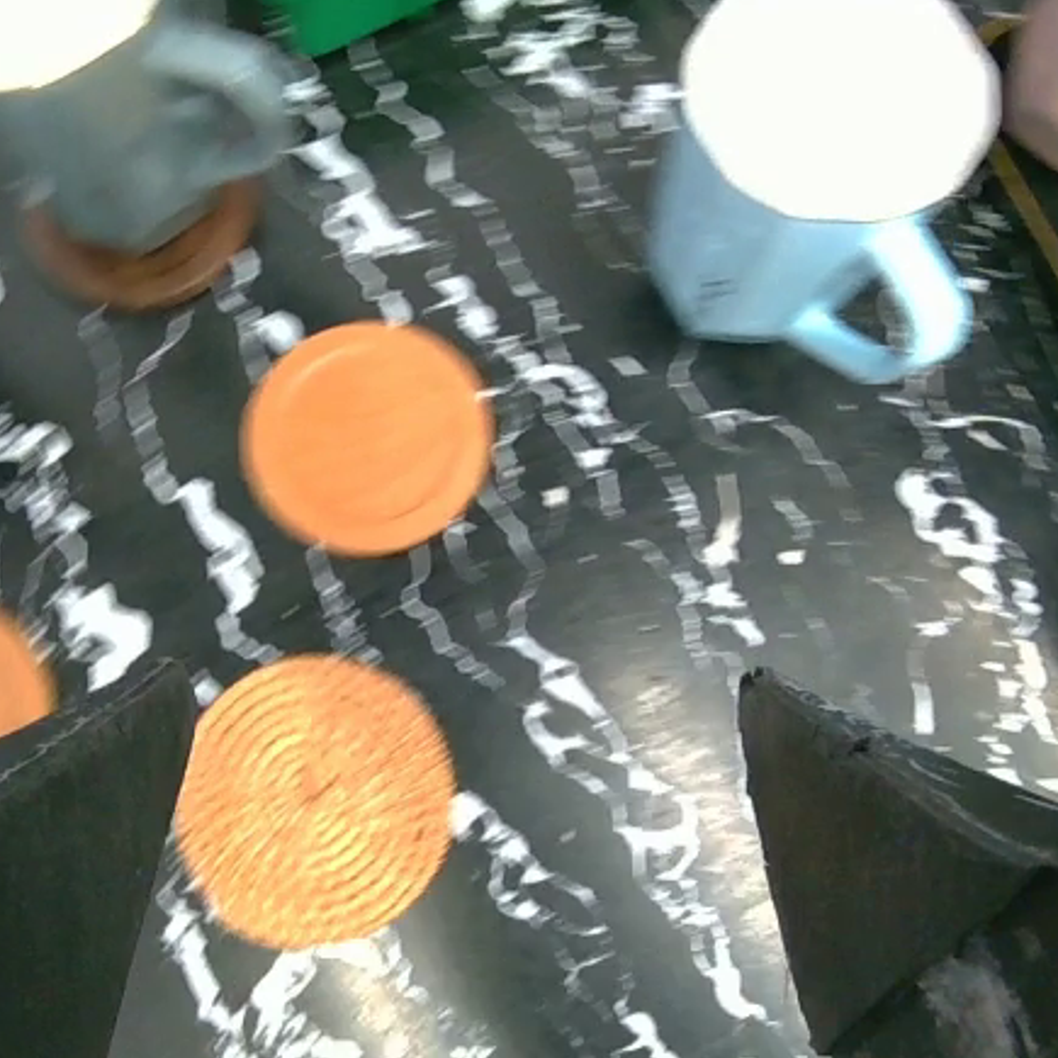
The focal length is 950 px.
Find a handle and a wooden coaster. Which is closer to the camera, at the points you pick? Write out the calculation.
Handle: at (918, 273), depth ≈ 26.4 cm
Wooden coaster: at (312, 815), depth ≈ 32.9 cm
Compare the depths: 26.4 < 32.9
Closer to the camera: handle
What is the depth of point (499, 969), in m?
0.326
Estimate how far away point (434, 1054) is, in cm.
32.1
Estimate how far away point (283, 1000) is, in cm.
32.4
